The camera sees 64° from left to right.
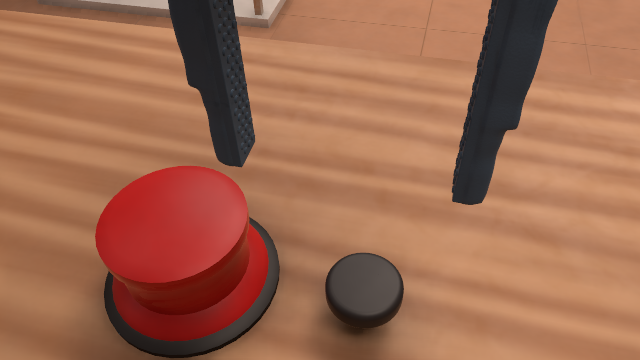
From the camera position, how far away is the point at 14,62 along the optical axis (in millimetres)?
510

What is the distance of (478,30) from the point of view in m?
2.059

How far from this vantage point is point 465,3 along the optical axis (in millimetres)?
2212

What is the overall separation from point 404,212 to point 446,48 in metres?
1.752

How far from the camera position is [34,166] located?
406mm

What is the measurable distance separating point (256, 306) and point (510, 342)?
0.485 feet

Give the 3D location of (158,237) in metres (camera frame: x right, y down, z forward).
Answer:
(-0.086, 0.031, 0.275)

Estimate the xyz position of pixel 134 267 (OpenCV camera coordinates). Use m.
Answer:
(-0.095, 0.045, 0.264)

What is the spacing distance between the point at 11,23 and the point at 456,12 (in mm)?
1914

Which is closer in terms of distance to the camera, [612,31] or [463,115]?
[463,115]

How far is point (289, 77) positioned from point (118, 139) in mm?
160

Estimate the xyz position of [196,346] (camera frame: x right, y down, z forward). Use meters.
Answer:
(-0.070, 0.094, 0.291)

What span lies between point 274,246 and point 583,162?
0.241 m

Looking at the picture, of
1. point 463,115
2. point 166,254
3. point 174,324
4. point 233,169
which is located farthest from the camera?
point 463,115

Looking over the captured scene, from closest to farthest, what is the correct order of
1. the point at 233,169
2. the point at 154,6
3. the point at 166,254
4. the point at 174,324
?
the point at 166,254 → the point at 174,324 → the point at 233,169 → the point at 154,6

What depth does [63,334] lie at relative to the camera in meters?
0.306

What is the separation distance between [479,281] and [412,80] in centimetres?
21.3

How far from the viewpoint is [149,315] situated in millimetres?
294

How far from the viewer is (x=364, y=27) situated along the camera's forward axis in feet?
6.901

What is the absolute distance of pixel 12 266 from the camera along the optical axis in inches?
13.41

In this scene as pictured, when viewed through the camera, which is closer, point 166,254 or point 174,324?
point 166,254

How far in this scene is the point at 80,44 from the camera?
0.530 metres

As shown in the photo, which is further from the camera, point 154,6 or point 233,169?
point 154,6
